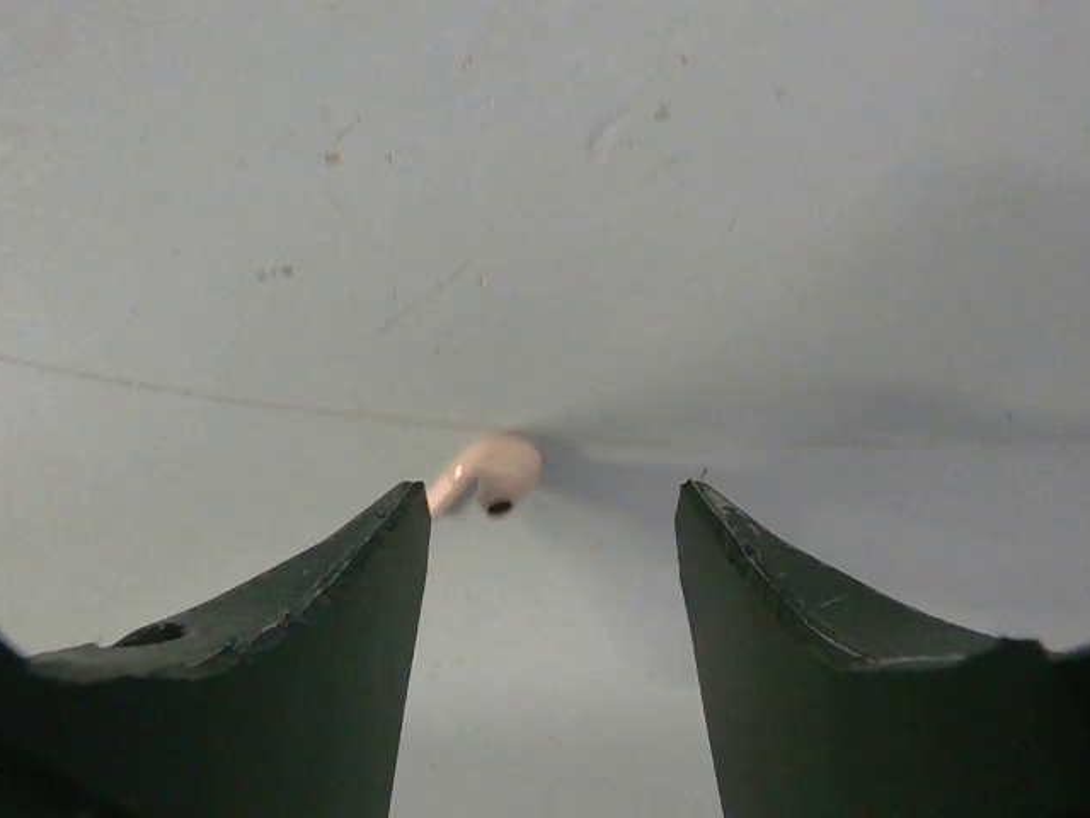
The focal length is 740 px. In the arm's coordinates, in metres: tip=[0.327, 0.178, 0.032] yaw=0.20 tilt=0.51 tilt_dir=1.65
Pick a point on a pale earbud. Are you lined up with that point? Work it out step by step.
Pale earbud: at (501, 460)
Going straight down, the gripper lands at: (546, 456)
Gap right in the image ~ -0.010 m
Gap up in the image ~ 0.000 m
Image right, in the arm's axes = (cos(yaw), sin(yaw)) = (cos(0.20), sin(0.20)) = (0.980, 0.199)
Image up, in the arm's axes = (-sin(yaw), cos(yaw)) = (-0.199, 0.980)
Move = gap right * image right + gap up * image up = -0.010 * (0.980, 0.199) + 0.000 * (-0.199, 0.980) = (-0.010, -0.002) m
Target = tip + move = (0.327, 0.178) + (-0.010, -0.002) = (0.317, 0.176) m
Distance to move = sqrt((-0.010)**2 + (-0.002)**2) = 0.010 m
Lined up (within 0.02 m)? 0.010 < 0.02, so yes
